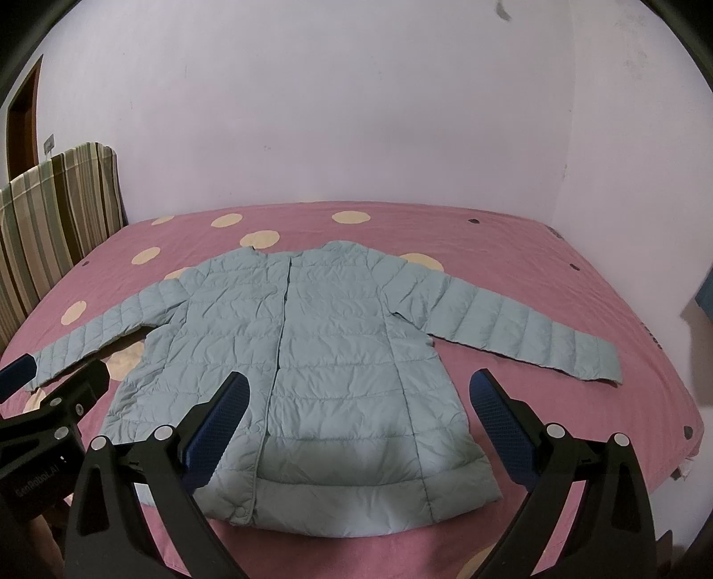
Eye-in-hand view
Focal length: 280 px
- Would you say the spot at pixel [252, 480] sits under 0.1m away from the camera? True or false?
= false
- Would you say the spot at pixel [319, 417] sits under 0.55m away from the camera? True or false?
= true
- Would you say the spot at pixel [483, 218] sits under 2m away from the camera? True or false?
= true
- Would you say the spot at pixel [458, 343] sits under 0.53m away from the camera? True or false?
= true
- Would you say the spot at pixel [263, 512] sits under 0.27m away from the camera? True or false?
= true
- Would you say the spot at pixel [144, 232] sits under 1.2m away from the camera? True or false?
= true
